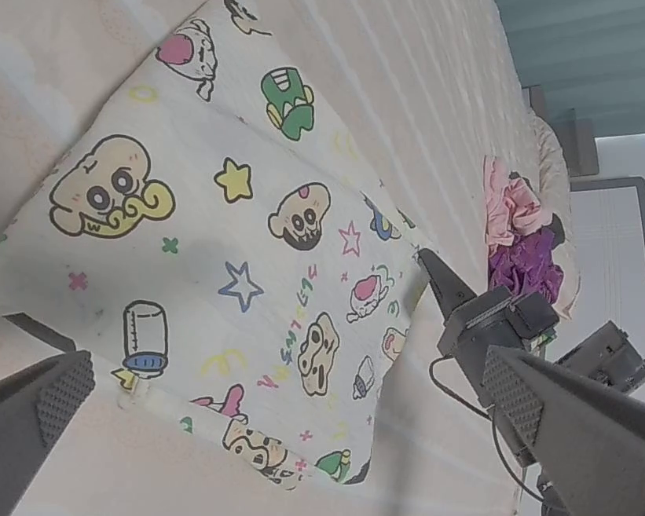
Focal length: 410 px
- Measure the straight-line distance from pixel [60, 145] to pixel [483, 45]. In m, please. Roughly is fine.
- Roughly 0.98 m.
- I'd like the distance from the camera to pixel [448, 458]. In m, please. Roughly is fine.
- I'd say 0.63 m.
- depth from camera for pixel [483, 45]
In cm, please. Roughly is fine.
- The camera is 85 cm from pixel [483, 45].
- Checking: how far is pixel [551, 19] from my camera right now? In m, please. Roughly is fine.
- I'd say 1.36 m.
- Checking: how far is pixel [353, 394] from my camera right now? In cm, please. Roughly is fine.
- It's 29 cm away.
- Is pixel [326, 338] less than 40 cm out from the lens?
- yes
